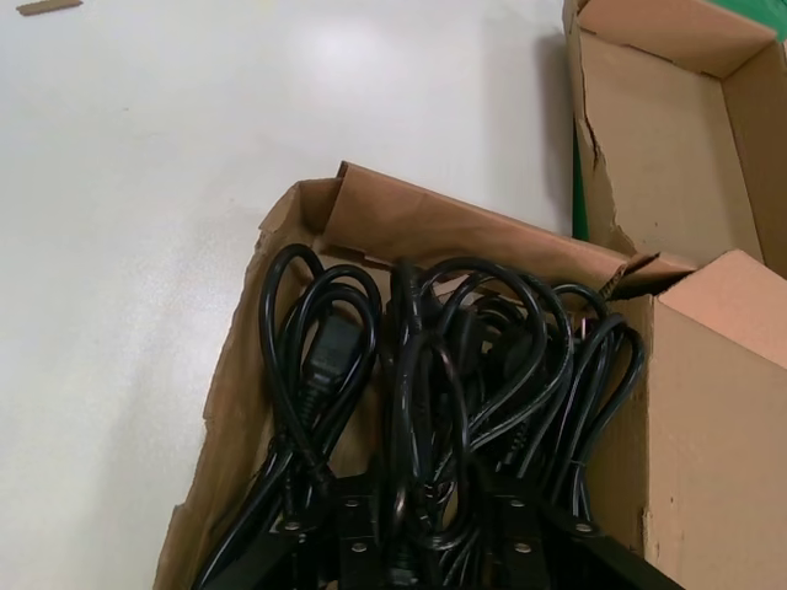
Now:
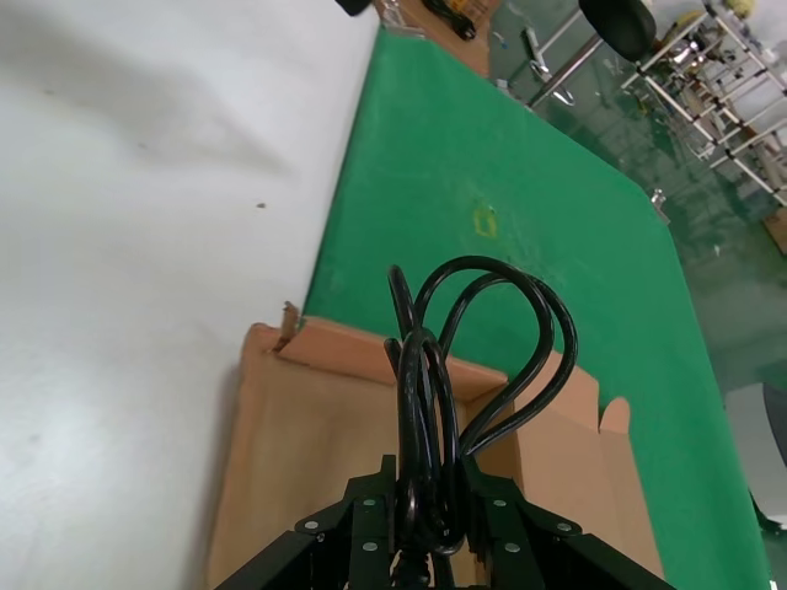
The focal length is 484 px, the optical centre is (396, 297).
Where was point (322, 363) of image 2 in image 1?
[608, 29]
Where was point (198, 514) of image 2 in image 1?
[541, 128]
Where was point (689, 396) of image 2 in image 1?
out of view
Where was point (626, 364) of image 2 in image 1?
out of view
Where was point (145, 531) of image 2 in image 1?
[512, 132]
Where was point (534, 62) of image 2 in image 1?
out of view
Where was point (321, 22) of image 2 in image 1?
out of view
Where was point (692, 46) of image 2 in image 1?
out of view
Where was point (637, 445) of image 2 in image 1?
out of view
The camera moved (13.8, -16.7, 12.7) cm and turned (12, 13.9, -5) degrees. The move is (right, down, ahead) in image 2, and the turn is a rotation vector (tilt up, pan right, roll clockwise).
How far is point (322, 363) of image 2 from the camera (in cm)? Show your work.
In image 1: (608, 29)
Lens distortion: small
Without the rotation = (608, 29) rotated by (-12, -13.9, 5) degrees = (483, 174)
Parallax in y = 174 − 363 = -189 px
Pixels from centre = 174 − 297 = -123 px
Depth = (focal length × move down − pixels from centre × move ahead) / parallax = (484 × (-16.7) − (-123) × 12.7) / (-189) = (-8082.8 − (-1562.1)) / (-189) = -6520.7 / (-189) = 34.5 cm
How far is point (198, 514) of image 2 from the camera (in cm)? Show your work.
In image 1: (541, 128)
Lens distortion: small
Without the rotation = (541, 128) rotated by (-12, -13.9, 5) degrees = (424, 247)
Parallax in y = 247 − 514 = -267 px
Pixels from centre = 247 − 297 = -50 px
Depth = (focal length × move down − pixels from centre × move ahead) / parallax = (484 × (-16.7) − (-50) × 12.7) / (-267) = (-8082.8 − (-635)) / (-267) = -7447.8 / (-267) = 27.9 cm
